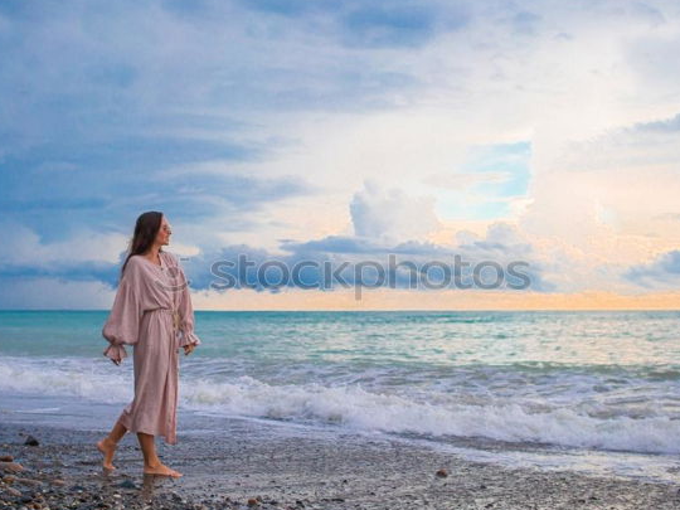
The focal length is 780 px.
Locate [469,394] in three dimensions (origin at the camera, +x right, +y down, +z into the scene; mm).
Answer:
(2296, 2490, 13716)

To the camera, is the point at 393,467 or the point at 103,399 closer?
the point at 393,467

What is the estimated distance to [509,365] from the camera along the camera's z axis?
19.3 m

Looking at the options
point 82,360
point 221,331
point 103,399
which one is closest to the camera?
point 103,399

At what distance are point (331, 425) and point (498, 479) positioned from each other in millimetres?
4524

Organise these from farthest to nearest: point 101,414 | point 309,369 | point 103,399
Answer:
point 309,369
point 103,399
point 101,414

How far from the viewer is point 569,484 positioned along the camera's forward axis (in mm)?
6739

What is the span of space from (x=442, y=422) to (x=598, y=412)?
252cm

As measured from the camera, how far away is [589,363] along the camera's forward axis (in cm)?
1952

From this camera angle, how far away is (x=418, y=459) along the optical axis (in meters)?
8.06

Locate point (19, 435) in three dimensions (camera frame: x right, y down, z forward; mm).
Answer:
(-3850, 2166, 9267)

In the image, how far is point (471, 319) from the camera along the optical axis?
64.9 metres

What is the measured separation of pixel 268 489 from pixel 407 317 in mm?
62488

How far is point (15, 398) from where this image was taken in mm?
14511

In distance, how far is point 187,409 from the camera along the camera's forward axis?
12.8 m

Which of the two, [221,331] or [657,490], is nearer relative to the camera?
[657,490]

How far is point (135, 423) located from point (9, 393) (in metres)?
10.1

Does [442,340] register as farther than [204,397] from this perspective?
Yes

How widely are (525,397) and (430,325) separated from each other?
38808 millimetres

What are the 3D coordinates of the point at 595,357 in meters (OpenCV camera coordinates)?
(7.20, 2.89, 21.79)

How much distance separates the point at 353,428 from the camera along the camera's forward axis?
10.8 meters

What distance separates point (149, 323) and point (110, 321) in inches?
13.2

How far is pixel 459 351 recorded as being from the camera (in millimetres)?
26060
